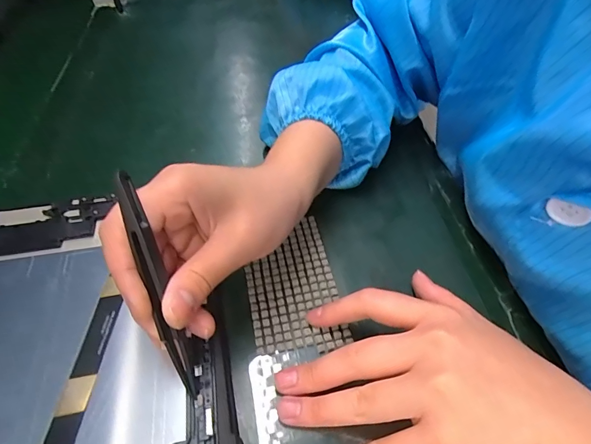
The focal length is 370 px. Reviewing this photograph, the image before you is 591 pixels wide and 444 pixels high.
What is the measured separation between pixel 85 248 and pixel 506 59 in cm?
30.0

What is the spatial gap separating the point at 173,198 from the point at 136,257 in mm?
32

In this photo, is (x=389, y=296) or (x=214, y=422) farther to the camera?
(x=389, y=296)

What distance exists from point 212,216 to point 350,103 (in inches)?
5.49

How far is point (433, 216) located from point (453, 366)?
0.151 metres

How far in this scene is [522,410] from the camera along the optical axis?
15.0cm

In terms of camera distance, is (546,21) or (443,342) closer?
(443,342)

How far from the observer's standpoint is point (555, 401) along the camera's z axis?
6.03 inches

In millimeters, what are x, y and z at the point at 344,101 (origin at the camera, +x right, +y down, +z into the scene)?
(35, -86, 266)

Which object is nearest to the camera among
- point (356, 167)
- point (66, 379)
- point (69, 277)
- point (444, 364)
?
point (444, 364)

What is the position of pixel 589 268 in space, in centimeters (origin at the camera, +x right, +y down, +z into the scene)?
(14.2, 2.2, 17.9)

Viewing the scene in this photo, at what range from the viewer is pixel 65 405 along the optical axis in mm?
182

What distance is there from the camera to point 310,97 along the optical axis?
27.4cm

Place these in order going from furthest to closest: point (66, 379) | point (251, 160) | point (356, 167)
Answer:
1. point (251, 160)
2. point (356, 167)
3. point (66, 379)

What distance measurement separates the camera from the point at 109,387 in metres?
0.188

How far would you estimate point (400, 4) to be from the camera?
0.909ft

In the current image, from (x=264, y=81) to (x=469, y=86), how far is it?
0.785 ft

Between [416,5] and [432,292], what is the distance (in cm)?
20.3

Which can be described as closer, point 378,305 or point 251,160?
point 378,305

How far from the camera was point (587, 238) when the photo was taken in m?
0.181

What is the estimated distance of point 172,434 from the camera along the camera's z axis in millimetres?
173

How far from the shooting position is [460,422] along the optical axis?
154 millimetres

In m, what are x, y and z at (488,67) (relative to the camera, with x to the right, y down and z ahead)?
(0.129, -0.103, 0.248)
